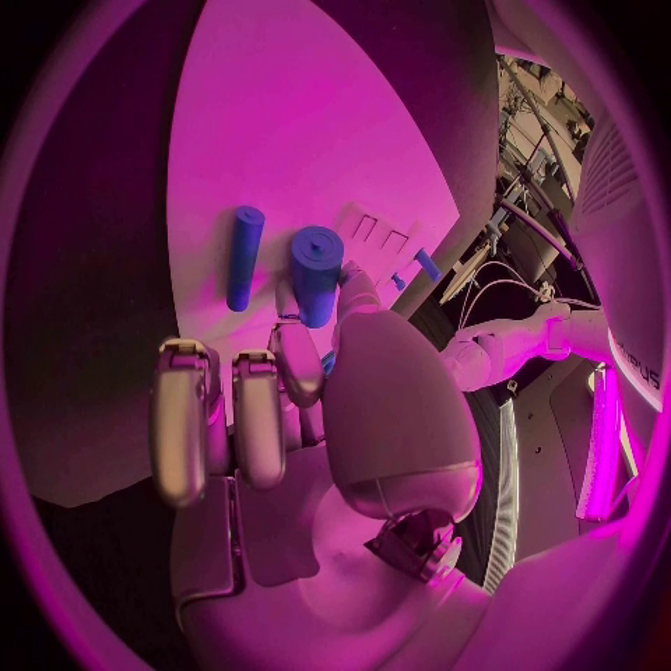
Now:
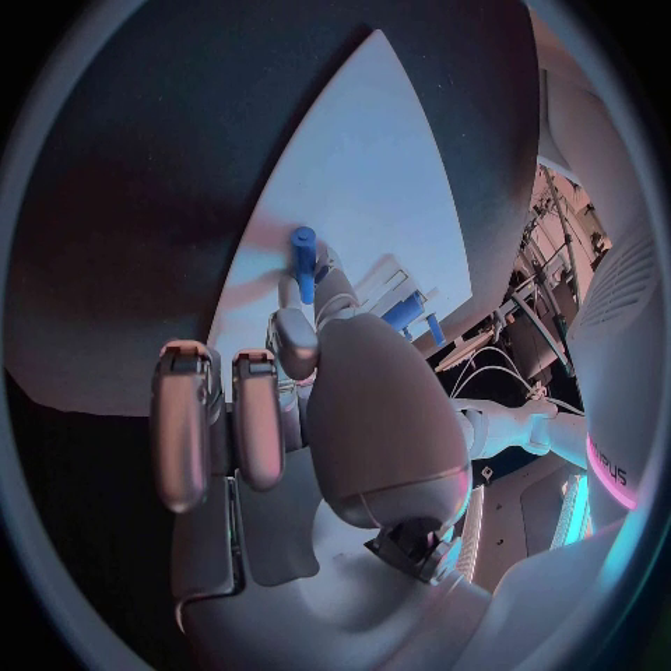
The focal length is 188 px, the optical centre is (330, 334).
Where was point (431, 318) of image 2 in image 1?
[420, 254]
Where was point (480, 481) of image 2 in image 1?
[507, 396]
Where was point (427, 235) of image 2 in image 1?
[388, 164]
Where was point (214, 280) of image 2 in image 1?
[167, 318]
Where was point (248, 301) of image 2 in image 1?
[209, 321]
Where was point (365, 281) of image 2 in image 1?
hidden
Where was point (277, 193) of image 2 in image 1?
[185, 199]
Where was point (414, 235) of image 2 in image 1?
[372, 169]
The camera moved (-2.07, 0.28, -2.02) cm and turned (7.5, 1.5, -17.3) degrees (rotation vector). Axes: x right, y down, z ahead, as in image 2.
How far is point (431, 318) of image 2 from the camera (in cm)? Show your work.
Same point in image 1: (420, 254)
Lens distortion: too large to triangulate
Estimated depth ≈ 27.5 cm
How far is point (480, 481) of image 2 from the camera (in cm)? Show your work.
Same point in image 1: (507, 396)
Lens distortion: too large to triangulate
Estimated depth ≈ 203.7 cm
